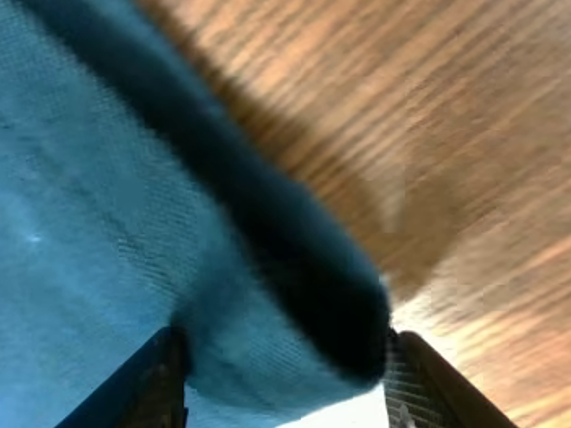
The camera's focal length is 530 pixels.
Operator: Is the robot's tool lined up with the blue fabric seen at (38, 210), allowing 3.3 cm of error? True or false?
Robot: false
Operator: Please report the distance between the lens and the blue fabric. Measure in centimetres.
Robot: 9.6 cm
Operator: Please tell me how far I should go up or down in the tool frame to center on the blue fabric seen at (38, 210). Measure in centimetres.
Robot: up 2.3 cm
